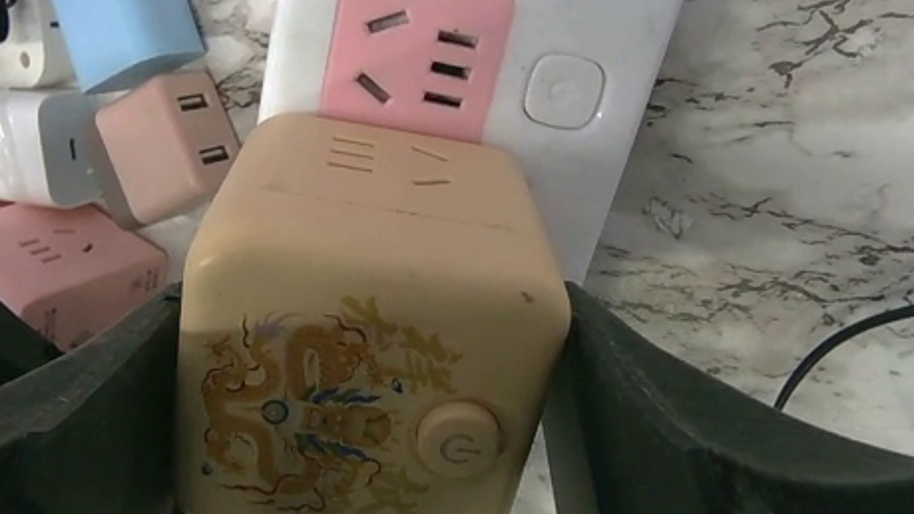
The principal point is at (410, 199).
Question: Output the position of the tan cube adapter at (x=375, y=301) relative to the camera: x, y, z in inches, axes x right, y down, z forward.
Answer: (-0.2, 0.6, 4.2)

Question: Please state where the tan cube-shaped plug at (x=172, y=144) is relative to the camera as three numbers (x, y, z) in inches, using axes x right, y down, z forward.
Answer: (-2.9, -0.7, 9.4)

